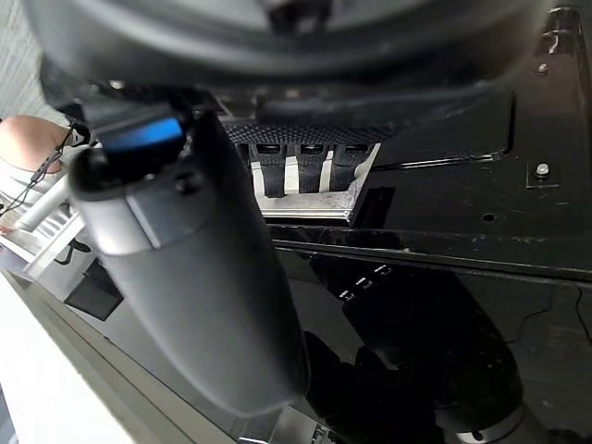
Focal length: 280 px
**Question:** How much distance separates the camera from the surface at (435, 207)?
**Answer:** 0.129 meters.

**Question:** How much distance separates the camera from the surface at (269, 326)?
**Answer:** 0.061 meters.

**Question:** How much distance separates the camera from the surface at (342, 293)?
**Answer:** 0.131 meters.

**Question:** How much distance separates the camera from the surface at (278, 318)?
**Answer:** 0.062 meters.

**Question:** How much distance separates the camera from the surface at (223, 93)?
**Answer:** 0.049 meters.

**Question:** How much distance separates the camera from the surface at (154, 416)?
**Answer:** 0.100 meters.

**Question:** distance camera the surface at (548, 83)
**Answer:** 0.133 meters.

